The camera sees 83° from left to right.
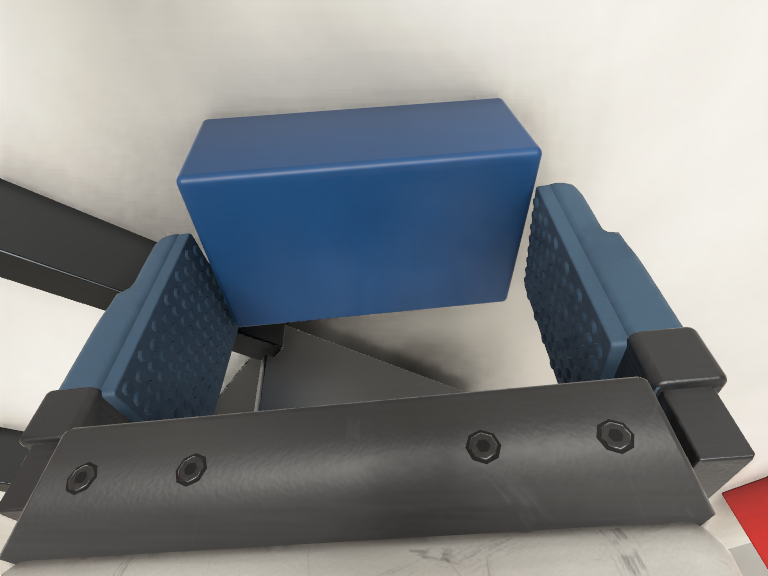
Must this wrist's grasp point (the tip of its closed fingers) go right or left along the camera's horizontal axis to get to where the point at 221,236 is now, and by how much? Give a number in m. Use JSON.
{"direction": "left", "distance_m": 0.038}

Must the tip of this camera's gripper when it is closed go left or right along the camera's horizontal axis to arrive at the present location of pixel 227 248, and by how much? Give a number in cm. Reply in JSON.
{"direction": "left", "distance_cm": 3.8}

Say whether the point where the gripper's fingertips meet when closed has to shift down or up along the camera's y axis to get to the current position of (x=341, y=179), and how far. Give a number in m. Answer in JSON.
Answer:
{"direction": "up", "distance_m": 0.018}

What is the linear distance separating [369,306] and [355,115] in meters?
0.06

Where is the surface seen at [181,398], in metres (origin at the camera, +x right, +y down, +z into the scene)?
(-0.050, 0.027, 0.107)

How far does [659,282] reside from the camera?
19.5 cm

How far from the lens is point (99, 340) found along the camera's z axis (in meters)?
0.10

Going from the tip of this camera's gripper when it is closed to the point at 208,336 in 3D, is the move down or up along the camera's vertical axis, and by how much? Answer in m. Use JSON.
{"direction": "down", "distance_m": 0.022}

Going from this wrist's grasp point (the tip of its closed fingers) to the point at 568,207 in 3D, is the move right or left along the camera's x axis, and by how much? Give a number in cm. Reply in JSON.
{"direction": "right", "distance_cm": 4.9}

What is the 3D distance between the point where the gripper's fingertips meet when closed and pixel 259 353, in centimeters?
6.3

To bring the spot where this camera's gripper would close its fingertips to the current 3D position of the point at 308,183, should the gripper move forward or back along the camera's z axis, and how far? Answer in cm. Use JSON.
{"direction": "back", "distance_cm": 2.6}

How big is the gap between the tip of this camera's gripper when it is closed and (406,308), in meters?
0.02

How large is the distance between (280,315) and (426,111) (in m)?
0.08

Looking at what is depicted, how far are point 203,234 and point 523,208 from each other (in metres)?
0.09

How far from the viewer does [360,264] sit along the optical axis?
12.5 cm

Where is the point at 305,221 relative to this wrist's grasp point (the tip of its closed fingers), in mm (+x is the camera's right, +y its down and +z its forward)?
(-16, -9, -18)

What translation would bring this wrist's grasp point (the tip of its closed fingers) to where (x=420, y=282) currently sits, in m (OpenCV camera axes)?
(0.016, 0.007, 0.002)

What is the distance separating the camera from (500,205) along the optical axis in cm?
11.6

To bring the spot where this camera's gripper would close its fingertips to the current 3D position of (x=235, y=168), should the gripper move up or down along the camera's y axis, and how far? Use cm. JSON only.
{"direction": "up", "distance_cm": 2.0}

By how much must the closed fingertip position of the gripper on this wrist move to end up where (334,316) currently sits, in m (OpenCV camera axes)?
(-0.011, 0.018, 0.009)
